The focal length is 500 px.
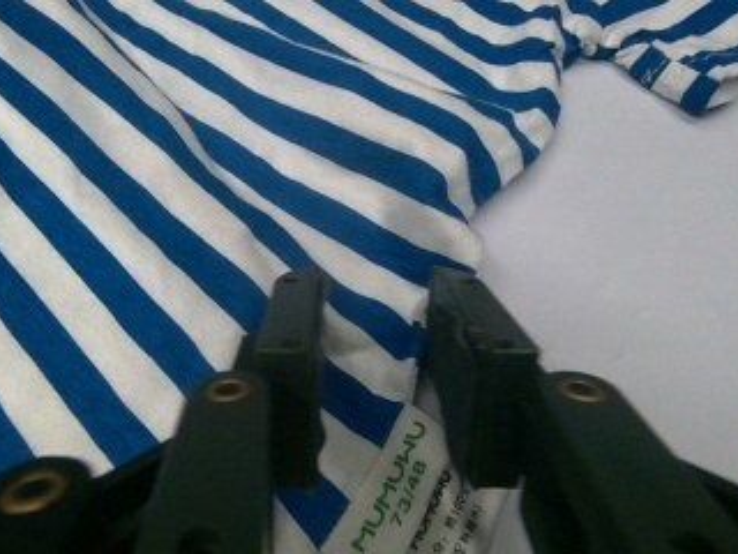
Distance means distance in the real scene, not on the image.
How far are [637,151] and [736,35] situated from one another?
6.9cm

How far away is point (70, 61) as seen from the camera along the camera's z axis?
0.132 meters

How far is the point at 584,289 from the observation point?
0.409 ft

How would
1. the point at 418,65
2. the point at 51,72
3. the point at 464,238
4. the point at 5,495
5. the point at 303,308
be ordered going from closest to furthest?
the point at 5,495, the point at 303,308, the point at 464,238, the point at 51,72, the point at 418,65

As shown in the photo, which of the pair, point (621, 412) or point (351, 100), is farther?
point (351, 100)

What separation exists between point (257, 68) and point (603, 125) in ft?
0.336

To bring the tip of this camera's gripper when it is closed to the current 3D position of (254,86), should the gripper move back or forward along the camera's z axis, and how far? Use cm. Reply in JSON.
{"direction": "forward", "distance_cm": 2.6}

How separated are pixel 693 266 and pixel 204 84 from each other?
0.455ft

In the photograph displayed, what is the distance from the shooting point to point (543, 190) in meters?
0.138

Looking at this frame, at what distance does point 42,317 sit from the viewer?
0.290 feet

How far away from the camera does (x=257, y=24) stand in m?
0.157

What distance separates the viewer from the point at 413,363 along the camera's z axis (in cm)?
9.3

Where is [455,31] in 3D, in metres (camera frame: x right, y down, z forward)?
(0.028, -0.079, 0.163)

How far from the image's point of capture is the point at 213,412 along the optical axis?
61 millimetres

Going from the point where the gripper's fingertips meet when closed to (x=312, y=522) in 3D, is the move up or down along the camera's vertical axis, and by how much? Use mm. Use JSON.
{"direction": "down", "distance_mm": 32}

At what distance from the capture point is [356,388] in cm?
8.9

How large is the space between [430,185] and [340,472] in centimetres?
6.4

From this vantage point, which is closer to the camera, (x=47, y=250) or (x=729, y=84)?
(x=47, y=250)

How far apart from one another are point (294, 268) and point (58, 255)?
0.152 feet

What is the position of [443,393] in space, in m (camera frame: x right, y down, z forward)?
(0.012, 0.020, 0.086)

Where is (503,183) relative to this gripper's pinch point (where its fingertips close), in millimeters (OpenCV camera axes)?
(36, -32, 25)

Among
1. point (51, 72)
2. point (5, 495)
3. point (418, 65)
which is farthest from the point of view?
point (418, 65)

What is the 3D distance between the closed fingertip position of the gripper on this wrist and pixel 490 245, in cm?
3.4

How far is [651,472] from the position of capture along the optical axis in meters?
0.055

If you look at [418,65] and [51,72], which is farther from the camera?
[418,65]

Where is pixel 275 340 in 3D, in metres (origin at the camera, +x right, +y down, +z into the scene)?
(-0.014, 0.009, 0.072)

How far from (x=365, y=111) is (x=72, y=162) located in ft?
0.235
